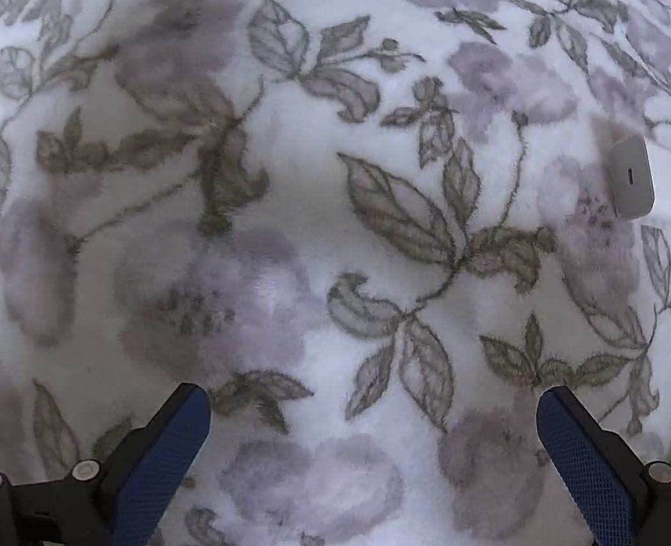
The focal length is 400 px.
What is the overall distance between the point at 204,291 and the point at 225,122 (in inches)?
2.55

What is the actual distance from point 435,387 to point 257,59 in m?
0.15

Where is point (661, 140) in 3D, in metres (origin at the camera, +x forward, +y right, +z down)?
(0.165, 0.192, -0.080)

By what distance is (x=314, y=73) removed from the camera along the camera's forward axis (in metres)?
0.15

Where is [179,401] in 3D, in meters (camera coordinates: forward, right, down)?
(0.095, -0.042, 0.034)

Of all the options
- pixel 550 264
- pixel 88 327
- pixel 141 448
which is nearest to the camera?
pixel 141 448

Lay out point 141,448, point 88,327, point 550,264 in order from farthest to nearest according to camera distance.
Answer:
point 550,264 → point 88,327 → point 141,448

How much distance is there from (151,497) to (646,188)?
0.696 ft

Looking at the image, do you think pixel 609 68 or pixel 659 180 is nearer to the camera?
pixel 659 180

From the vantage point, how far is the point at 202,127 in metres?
0.14

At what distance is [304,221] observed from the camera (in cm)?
14.0

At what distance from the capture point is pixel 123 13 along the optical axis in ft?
0.47

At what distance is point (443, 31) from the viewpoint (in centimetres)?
15.8

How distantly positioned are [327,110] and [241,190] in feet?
0.15

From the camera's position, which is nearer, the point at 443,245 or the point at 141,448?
the point at 141,448

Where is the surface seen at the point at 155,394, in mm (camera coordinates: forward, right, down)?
(127, -65, 43)

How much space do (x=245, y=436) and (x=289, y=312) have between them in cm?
4.7

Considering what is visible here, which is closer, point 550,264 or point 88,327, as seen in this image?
point 88,327

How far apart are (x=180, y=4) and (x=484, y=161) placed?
160 mm

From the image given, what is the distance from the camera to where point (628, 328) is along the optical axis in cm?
14.9

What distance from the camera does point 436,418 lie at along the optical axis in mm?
136

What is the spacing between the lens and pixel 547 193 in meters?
0.15

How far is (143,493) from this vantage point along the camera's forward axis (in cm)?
6.8
